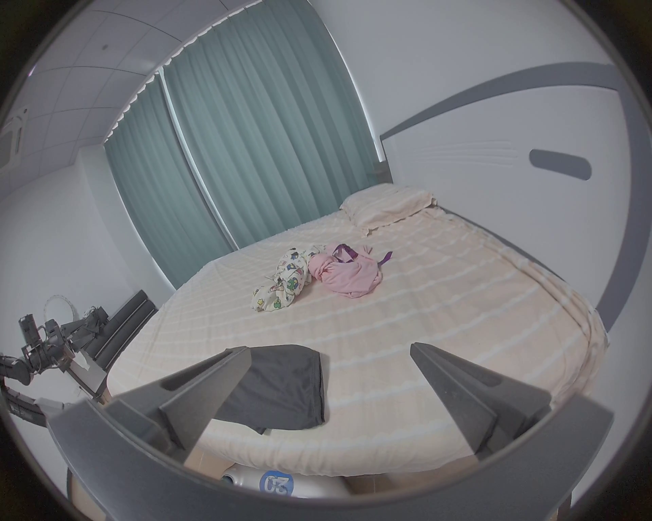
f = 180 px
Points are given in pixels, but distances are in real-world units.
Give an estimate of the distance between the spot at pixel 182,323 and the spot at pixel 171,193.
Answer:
roughly 1.8 meters
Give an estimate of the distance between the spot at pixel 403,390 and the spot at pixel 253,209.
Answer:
roughly 1.9 meters
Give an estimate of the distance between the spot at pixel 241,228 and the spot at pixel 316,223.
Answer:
roughly 1.0 meters
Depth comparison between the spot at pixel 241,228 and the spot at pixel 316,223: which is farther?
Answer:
the spot at pixel 241,228
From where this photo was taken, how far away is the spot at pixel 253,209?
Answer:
roughly 1.8 meters
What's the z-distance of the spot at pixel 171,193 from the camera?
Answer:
roughly 1.6 meters
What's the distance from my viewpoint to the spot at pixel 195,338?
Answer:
roughly 0.6 meters
